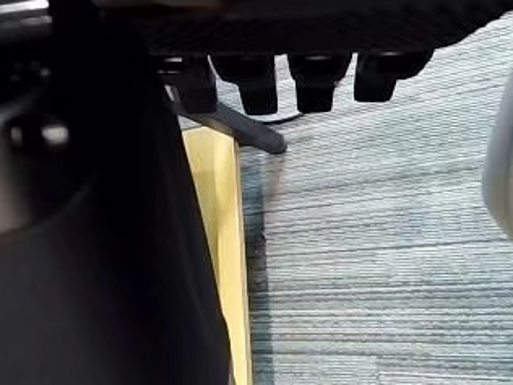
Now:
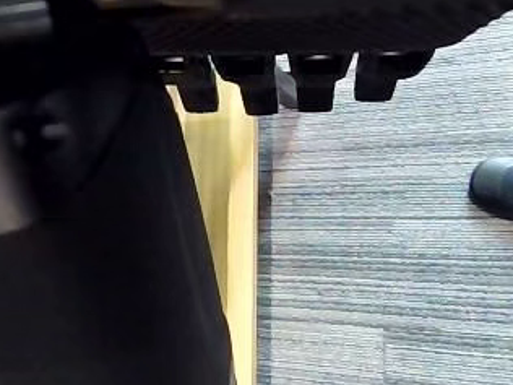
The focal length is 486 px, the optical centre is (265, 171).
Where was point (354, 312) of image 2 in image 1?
[348, 342]
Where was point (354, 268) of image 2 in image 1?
[344, 300]
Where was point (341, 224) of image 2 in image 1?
[328, 258]
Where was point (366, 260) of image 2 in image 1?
[354, 291]
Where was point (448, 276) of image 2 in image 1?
[432, 302]
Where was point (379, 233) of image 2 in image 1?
[364, 263]
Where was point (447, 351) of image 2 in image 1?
[437, 375]
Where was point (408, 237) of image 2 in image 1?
[391, 266]
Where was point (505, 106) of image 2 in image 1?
[470, 136]
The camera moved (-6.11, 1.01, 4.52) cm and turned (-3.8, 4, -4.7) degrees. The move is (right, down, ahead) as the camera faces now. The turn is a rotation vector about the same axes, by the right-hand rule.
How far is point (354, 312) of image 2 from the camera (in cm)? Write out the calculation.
Same point in image 1: (348, 342)
Lens distortion: small
Corrected for the turn = (348, 342) rotated by (3.8, -4, 4.7) degrees = (300, 310)
Parallax in x = 300 - 354 = -54 px
Pixels from centre = 300 - 265 = 35 px
Depth = (focal length × move right - pixels from centre × move ahead) / parallax = (486 × (-6.11) - 35 × 4.52) / (-54) = (-2969.46 - 158.2) / (-54) = -3127.66 / (-54) = 57.9 cm
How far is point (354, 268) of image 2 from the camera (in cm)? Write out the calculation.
Same point in image 1: (344, 300)
Lens distortion: small
Corrected for the turn = (344, 300) rotated by (3.8, -4, 4.7) degrees = (299, 270)
Parallax in x = 299 - 354 = -55 px
Pixels from centre = 299 - 265 = 34 px
Depth = (focal length × move right - pixels from centre × move ahead) / parallax = (486 × (-6.11) - 34 × 4.52) / (-55) = (-2969.46 - 153.68) / (-55) = -3123.14 / (-55) = 56.8 cm
